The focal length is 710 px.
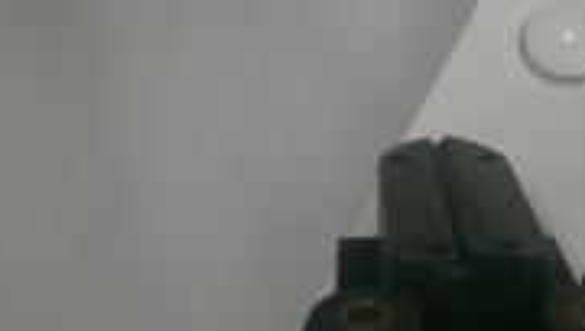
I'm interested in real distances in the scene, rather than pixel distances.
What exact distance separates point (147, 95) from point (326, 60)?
0.135 feet

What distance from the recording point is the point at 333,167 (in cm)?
15.1

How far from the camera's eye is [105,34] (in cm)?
16.9

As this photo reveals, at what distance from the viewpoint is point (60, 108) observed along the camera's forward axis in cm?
16.4

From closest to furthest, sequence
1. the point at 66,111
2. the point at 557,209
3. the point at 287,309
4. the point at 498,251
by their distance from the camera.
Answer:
the point at 498,251
the point at 557,209
the point at 287,309
the point at 66,111

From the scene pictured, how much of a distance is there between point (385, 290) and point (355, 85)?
89mm

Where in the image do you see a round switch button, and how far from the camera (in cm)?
(563, 43), 11.7 cm

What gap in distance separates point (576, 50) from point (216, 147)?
7.8 centimetres

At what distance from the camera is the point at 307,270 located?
14.5 cm

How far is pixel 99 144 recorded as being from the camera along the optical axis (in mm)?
160

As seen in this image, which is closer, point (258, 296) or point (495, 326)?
point (495, 326)

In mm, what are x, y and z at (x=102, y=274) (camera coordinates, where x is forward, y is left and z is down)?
(151, 39, 23)

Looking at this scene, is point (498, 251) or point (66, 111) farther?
point (66, 111)

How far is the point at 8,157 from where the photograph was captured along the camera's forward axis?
0.534ft

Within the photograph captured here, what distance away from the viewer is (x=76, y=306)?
5.90 inches

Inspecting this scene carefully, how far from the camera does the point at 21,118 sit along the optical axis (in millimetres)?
165

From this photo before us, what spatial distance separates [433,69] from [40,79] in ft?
0.294

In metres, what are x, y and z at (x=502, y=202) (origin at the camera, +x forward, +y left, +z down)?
(0.080, -0.024, 0.004)
